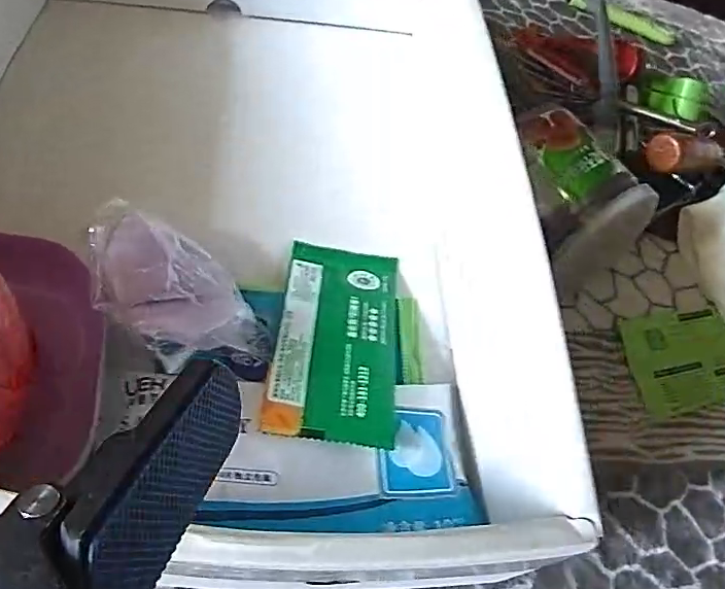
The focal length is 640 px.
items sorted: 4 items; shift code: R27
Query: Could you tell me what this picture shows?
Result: A dark gripper finger reaches into an open white box or drawer holding a few packets and a plastic-wrapped pinkish item, with assorted clutter on a patterned cloth to the right.
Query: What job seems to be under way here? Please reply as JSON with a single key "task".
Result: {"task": "picking up or placing items in a white container"}
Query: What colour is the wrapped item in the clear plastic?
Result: Pale pinkish purple
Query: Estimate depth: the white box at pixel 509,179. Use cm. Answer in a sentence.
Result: The white box at pixel 509,179 appears at a camera distance of 26.6 centimetres.
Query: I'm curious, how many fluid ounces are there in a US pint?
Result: There are 16 US fluid ounces in a US pint.
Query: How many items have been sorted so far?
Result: 4 items
